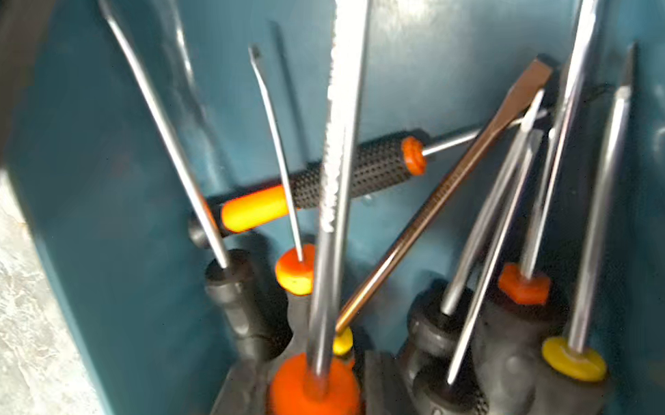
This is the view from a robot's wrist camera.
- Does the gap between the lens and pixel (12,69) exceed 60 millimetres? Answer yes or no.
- Yes.
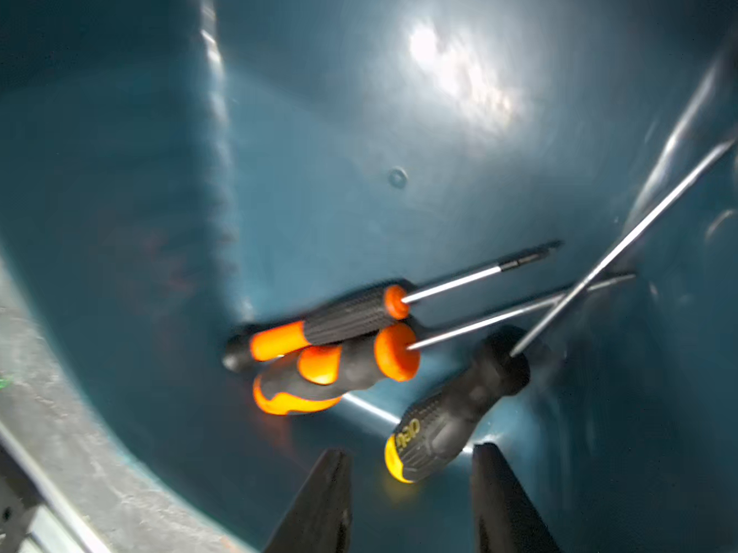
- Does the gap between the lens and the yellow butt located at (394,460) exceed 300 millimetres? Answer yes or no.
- No.
